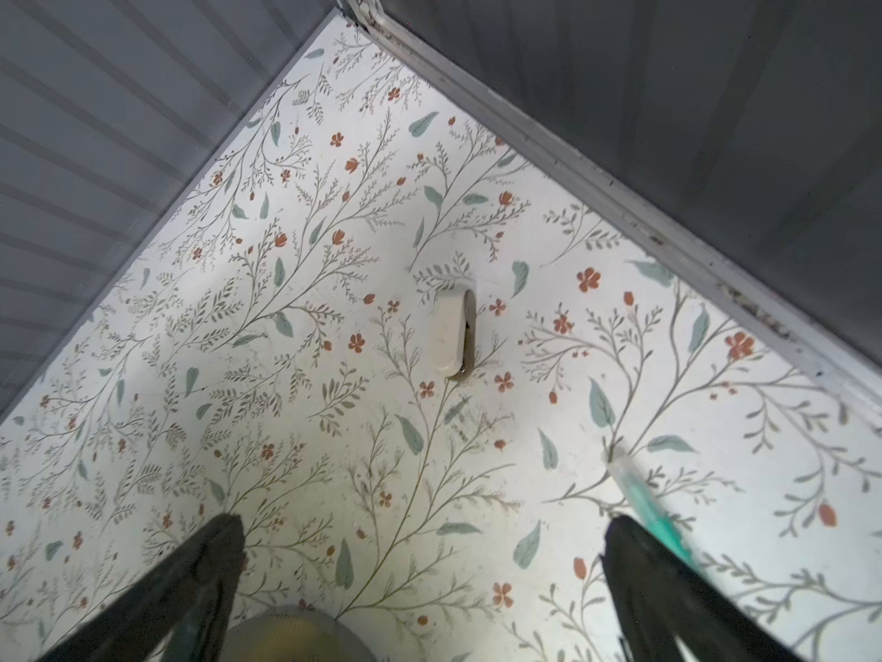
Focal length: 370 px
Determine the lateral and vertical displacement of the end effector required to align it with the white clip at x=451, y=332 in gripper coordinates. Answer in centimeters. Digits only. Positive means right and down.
(+1.6, +3.6)
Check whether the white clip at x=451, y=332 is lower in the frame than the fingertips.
no
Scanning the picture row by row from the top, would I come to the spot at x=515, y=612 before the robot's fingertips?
no
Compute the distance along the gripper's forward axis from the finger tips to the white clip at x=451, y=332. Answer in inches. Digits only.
6.9
